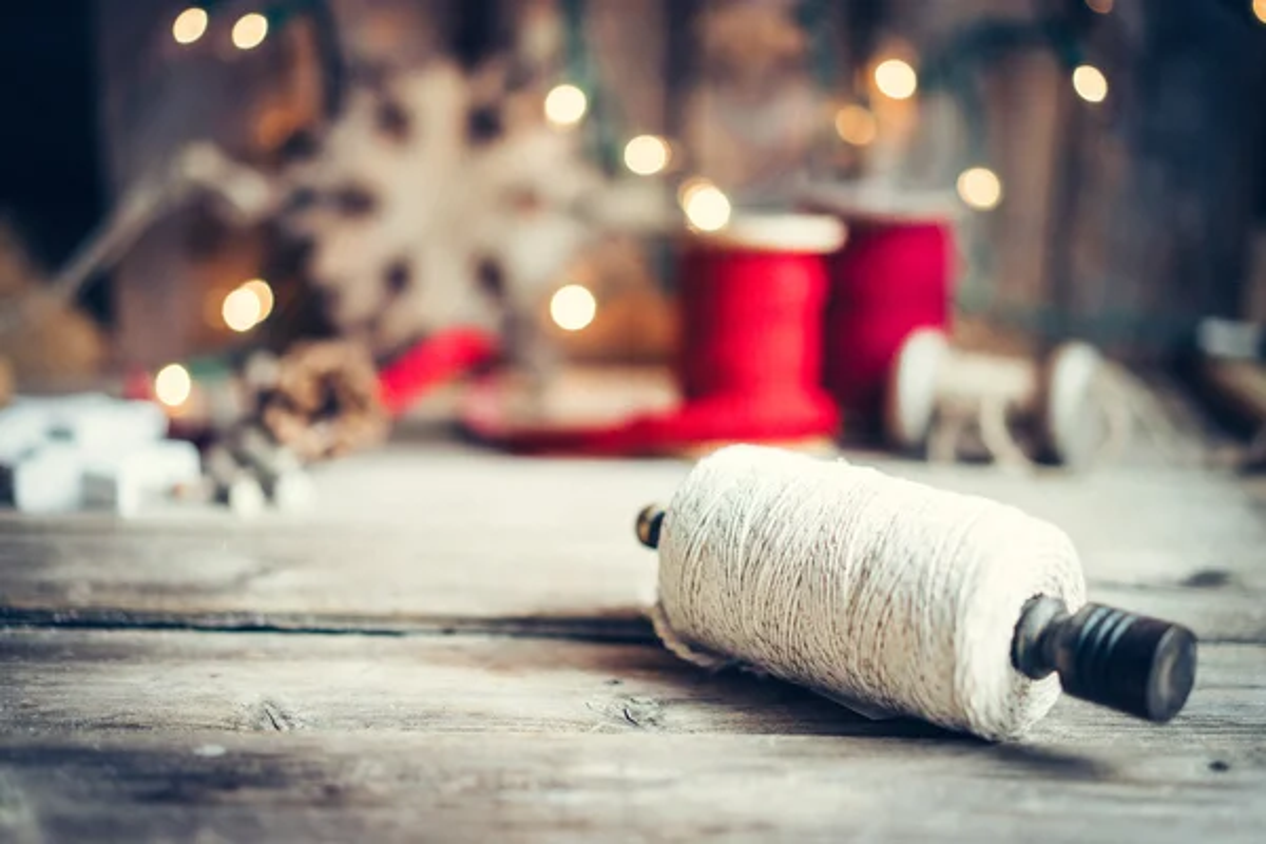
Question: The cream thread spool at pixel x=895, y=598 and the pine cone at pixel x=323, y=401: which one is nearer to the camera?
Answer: Should be the cream thread spool.

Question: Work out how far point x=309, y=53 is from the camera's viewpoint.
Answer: It's roughly 33.6 inches from the lens.

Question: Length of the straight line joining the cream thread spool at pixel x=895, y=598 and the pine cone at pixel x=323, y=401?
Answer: 12.0 inches or so.

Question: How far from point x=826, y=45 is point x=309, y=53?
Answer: roughly 9.0 inches

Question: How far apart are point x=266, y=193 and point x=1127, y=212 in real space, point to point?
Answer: Around 15.1 inches, point to point.

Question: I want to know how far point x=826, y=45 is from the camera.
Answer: It's 34.2 inches away.

